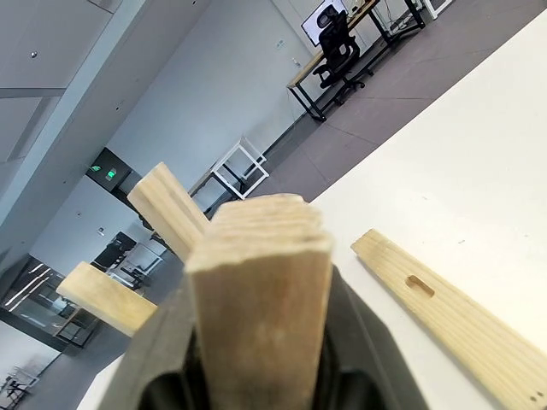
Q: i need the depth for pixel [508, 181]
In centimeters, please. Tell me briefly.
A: About 23.6 cm from the camera.
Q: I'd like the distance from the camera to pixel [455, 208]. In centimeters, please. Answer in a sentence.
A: I'd say 26.0 cm.
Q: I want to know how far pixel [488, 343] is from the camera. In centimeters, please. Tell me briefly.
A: Around 16.7 cm.
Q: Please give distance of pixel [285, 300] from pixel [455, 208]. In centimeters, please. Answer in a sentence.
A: They're about 27.5 cm apart.
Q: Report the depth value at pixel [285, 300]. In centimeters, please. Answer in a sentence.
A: The depth is 5.6 cm.
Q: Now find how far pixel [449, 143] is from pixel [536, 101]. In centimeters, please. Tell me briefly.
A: 8.6 cm or so.
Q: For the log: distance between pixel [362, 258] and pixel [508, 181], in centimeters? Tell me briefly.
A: approx 14.9 cm
